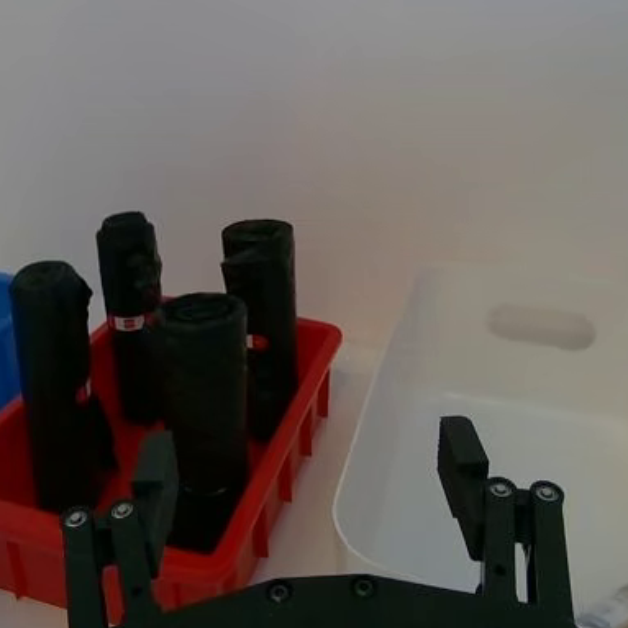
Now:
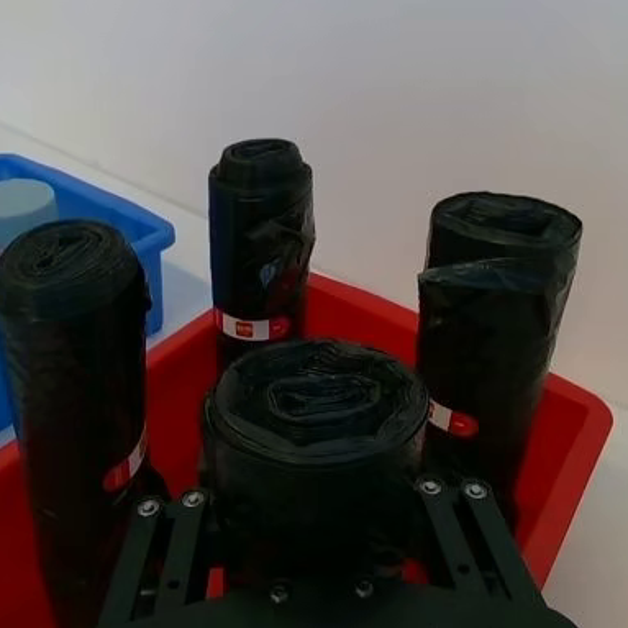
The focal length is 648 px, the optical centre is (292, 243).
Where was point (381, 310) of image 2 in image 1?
hidden
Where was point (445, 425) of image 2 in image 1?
[250, 344]
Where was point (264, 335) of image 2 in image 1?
[141, 325]
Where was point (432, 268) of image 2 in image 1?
[227, 258]
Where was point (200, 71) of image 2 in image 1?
[49, 179]
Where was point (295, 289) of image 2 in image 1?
[155, 294]
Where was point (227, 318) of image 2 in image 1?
[118, 320]
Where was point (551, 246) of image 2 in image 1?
[278, 237]
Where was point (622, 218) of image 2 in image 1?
[337, 230]
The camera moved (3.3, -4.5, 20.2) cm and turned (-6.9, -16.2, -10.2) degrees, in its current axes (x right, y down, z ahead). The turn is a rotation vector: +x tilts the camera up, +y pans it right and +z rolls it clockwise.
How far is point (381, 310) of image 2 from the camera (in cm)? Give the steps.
In image 1: hidden, so can't triangulate
Estimated depth: about 32.4 cm
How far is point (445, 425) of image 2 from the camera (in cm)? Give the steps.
In image 1: (250, 344)
Lens distortion: small
Without the rotation = (250, 344) rotated by (6.9, 16.2, 10.2) degrees = (424, 274)
Parallax in y = 274 - 425 = -151 px
Pixels from centre = 274 - 243 = 31 px
Depth = (focal length * move down - pixels from centre * move ahead) / parallax = (648 * (-4.5) - 31 * 20.2) / (-151) = (-2916 - 626.2) / (-151) = -3542.2 / (-151) = 23.5 cm
